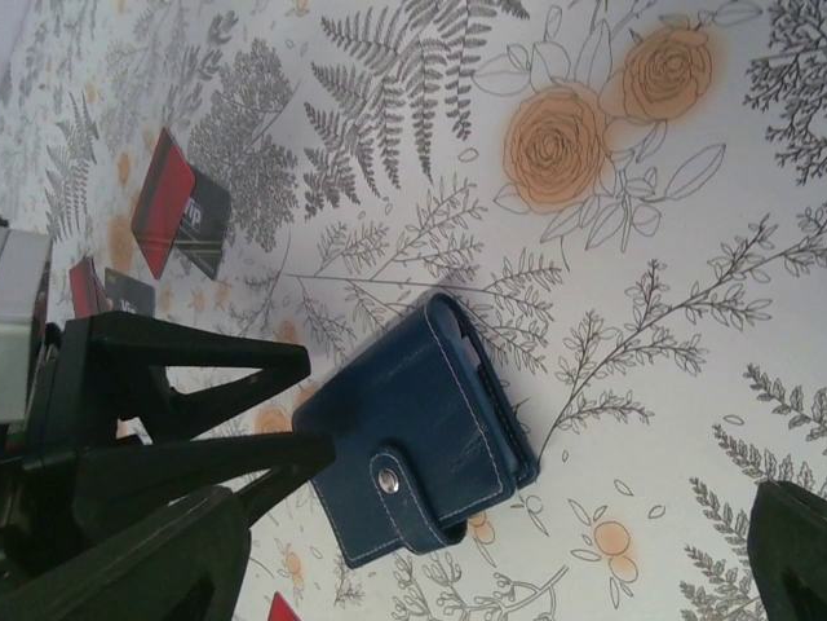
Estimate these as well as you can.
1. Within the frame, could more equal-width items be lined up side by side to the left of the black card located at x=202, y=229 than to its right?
no
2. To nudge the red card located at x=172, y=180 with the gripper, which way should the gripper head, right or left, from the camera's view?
left
